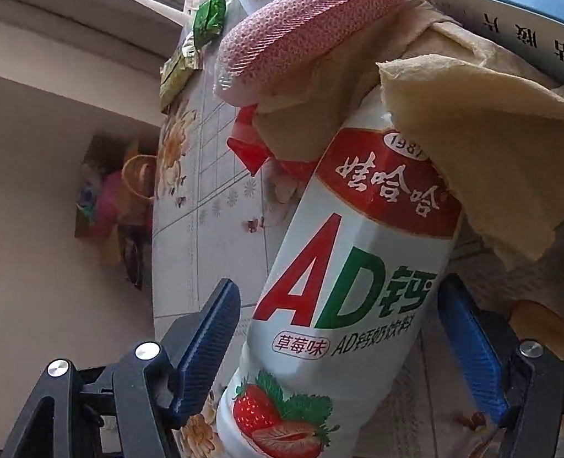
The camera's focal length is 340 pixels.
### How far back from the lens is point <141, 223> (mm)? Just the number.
1098

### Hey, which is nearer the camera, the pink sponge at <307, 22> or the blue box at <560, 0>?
blue box

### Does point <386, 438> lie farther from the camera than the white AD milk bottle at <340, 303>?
yes

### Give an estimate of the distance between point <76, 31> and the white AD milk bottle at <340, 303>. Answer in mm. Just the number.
1273

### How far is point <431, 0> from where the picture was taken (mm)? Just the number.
100

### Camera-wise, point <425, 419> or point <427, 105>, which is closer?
point <427, 105>

